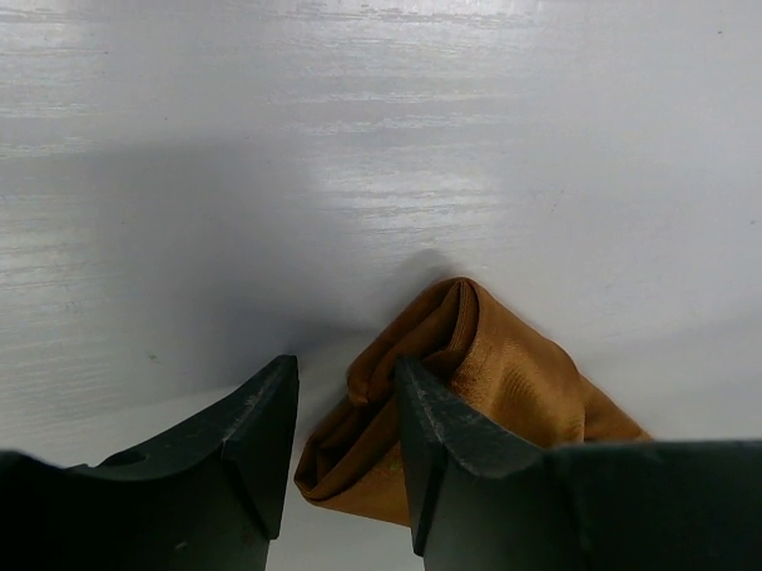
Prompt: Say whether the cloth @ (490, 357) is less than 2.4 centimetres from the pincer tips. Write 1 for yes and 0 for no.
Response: 0

